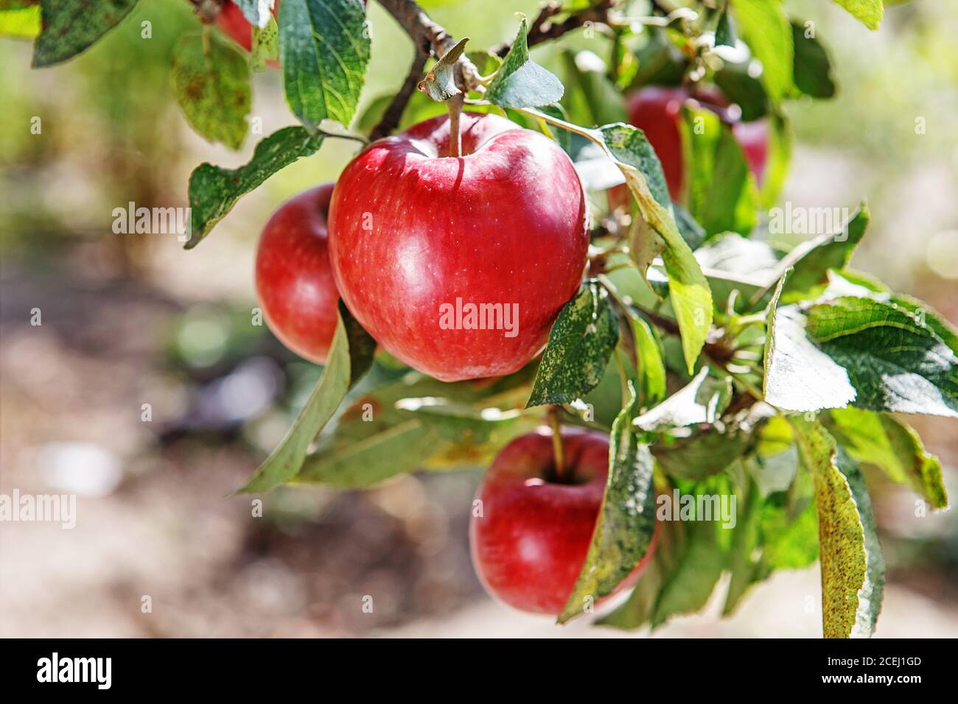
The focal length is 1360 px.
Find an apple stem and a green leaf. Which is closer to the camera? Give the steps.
Apple stem: pixel (556, 440), depth ≈ 48.4 cm
Green leaf: pixel (669, 236), depth ≈ 37.8 cm
Comparison: 37.8 < 48.4
Closer: green leaf
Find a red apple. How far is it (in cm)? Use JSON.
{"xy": [460, 244], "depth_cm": 36.7}
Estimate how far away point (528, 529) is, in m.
0.478
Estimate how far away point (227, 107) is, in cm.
50.0
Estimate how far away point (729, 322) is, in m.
0.450
